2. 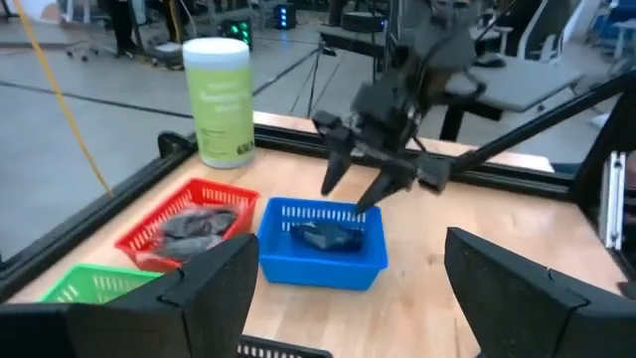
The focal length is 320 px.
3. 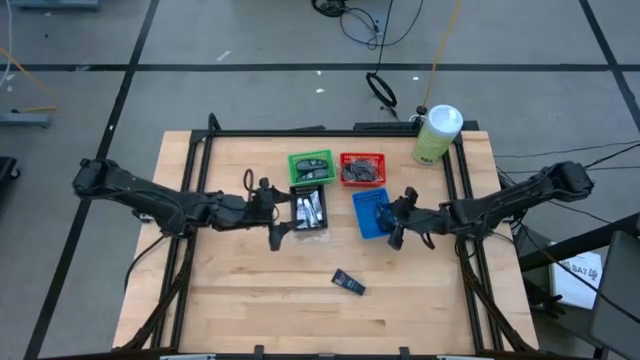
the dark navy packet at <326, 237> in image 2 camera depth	44.1 cm
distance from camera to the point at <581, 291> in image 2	6.4 cm
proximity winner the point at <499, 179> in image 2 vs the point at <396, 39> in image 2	the point at <396, 39> in image 2
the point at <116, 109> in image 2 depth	298.2 cm
